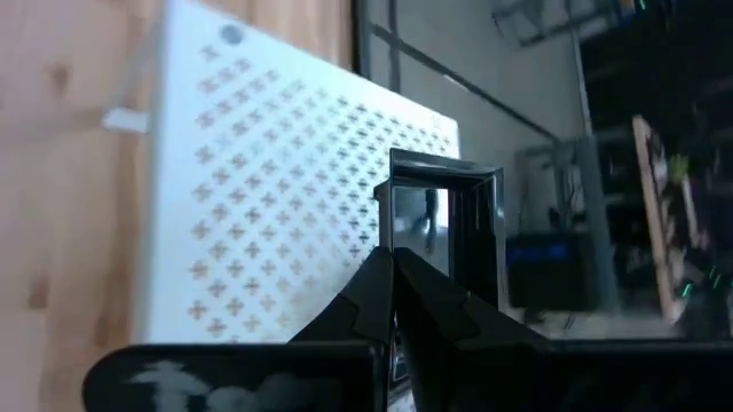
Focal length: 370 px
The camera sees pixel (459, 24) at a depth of 2593 millimetres.
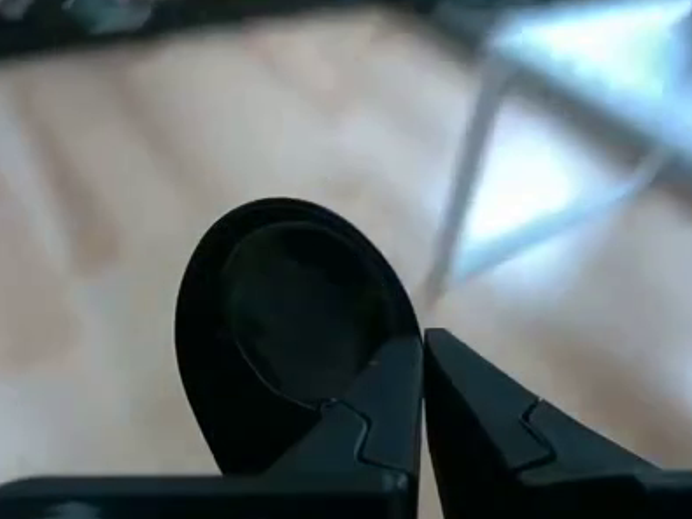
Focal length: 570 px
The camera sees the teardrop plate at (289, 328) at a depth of 127 millimetres.
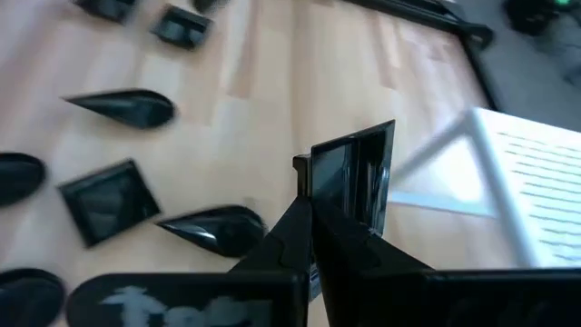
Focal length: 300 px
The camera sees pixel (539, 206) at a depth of 190 millimetres.
